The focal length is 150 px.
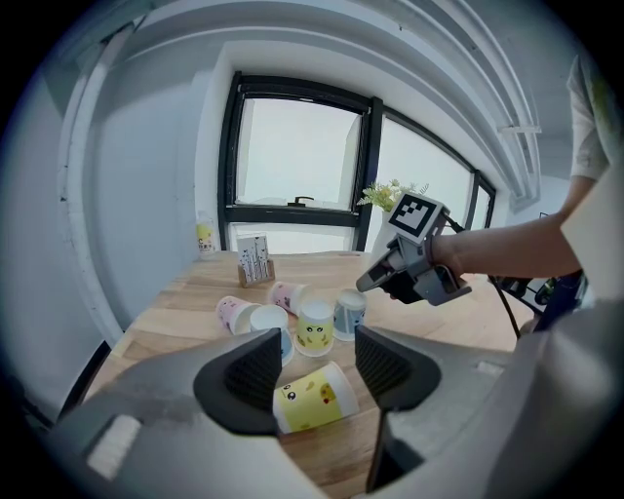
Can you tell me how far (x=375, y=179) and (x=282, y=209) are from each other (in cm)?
64.7

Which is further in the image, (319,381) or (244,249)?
(244,249)

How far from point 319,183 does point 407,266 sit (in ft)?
2.93

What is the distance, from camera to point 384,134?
842 millimetres

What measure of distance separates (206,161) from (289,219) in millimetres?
550

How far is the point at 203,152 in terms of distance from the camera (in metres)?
0.47

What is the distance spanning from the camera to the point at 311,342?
0.694 ft

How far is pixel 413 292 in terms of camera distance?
0.708 ft

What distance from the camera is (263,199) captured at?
880 millimetres

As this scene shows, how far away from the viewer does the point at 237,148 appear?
2.300 ft

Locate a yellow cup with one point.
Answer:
[312, 401]

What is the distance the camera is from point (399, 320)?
0.31 metres

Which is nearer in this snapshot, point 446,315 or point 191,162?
point 446,315

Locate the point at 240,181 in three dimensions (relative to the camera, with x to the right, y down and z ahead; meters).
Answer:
(-0.465, -0.439, 0.800)

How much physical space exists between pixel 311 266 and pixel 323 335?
0.36m

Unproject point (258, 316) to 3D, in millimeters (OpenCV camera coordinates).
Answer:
(-81, 91, 192)

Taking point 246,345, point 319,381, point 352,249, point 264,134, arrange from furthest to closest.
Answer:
point 352,249 > point 264,134 > point 319,381 > point 246,345

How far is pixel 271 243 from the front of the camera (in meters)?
0.95
